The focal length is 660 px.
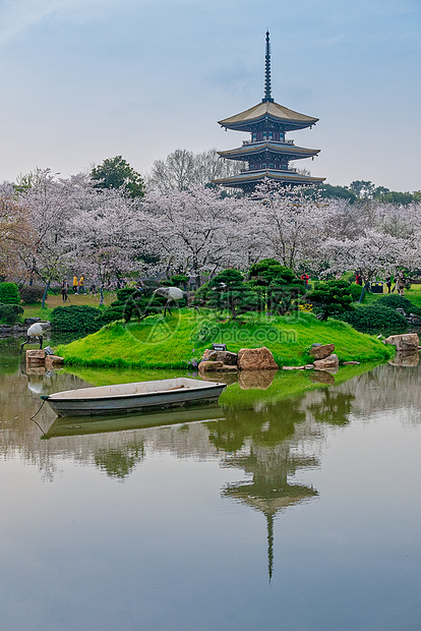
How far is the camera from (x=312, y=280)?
165 feet

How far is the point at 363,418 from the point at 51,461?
6.15 m

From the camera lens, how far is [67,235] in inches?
1604

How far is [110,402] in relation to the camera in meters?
12.4

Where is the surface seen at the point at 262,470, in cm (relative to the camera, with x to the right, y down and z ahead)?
(74, 220, 931)

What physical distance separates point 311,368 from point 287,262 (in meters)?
21.4

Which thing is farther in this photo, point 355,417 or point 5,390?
point 5,390

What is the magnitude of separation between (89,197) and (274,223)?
42.0 feet

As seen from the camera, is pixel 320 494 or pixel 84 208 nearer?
pixel 320 494

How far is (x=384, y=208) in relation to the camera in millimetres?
65500

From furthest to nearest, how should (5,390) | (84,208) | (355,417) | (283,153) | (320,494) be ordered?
1. (283,153)
2. (84,208)
3. (5,390)
4. (355,417)
5. (320,494)

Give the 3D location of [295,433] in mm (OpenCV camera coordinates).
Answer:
(1504, 2080, 11609)

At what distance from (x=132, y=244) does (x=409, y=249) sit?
55.3 ft

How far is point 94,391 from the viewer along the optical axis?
42.1 ft

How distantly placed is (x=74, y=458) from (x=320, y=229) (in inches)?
1388

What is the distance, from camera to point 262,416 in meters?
12.9

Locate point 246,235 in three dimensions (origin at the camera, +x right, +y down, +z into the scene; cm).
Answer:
(205, -453, 3719)

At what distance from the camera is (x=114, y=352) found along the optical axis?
19.7 meters

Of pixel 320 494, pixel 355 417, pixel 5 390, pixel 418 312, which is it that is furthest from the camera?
pixel 418 312

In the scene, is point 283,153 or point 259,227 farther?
point 283,153

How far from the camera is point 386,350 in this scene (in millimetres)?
22109

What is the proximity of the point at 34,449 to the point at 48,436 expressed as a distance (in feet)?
2.70

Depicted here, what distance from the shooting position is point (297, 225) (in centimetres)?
3856
